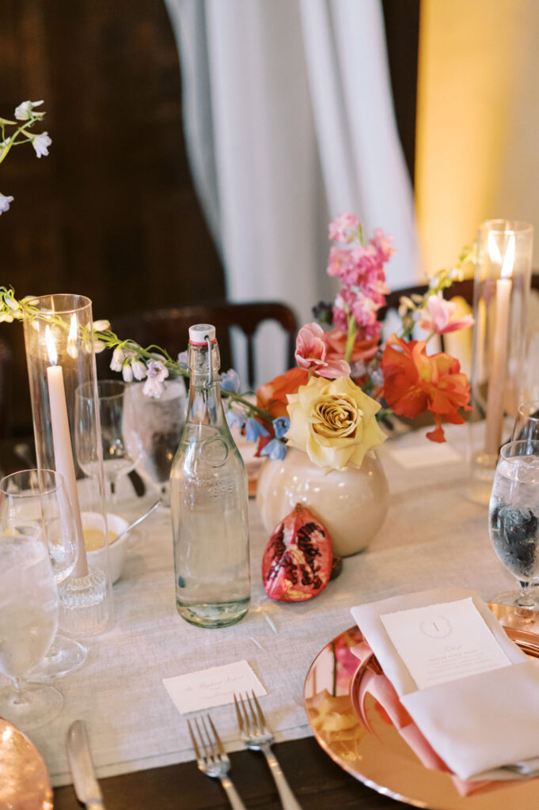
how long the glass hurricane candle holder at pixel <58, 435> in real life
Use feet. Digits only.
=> 1.1
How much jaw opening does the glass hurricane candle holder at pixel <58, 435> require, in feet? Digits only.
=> 0.2
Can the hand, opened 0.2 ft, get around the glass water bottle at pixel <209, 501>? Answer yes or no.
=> no
